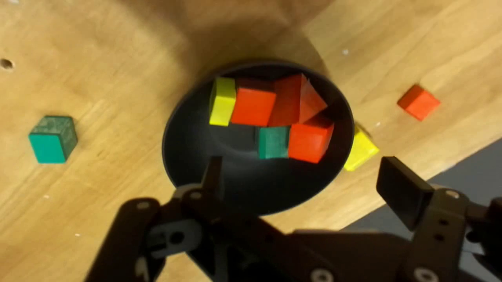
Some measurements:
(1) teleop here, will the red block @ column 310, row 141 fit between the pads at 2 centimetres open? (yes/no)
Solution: no
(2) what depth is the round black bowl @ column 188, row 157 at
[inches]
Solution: about 11.6 inches
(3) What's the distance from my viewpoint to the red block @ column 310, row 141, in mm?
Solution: about 271 millimetres
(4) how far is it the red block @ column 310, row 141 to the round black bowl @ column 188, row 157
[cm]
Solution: about 12.3 centimetres
